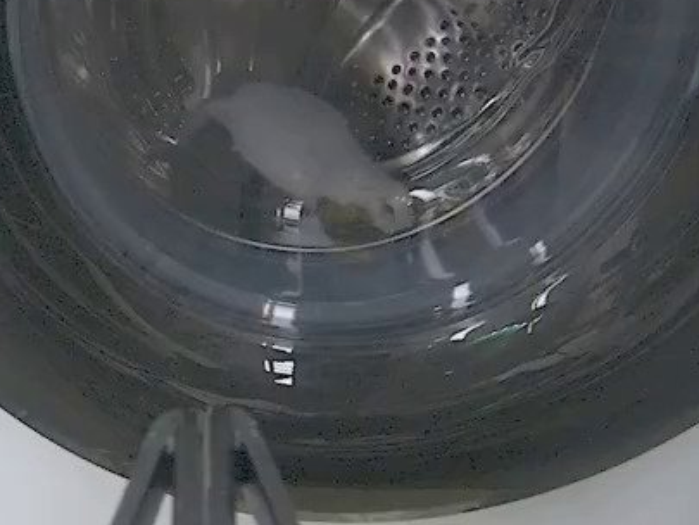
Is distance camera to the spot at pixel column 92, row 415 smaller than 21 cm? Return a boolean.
False

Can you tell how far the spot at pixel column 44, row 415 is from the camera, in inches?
Approx. 17.1 in

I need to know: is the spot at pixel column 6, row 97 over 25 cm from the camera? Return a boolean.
True

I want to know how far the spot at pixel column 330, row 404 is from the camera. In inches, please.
Approx. 17.7 in

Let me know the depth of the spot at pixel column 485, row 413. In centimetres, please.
Approx. 45.0 cm

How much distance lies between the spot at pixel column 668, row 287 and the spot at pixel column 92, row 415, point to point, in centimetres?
Approx. 29.5 cm

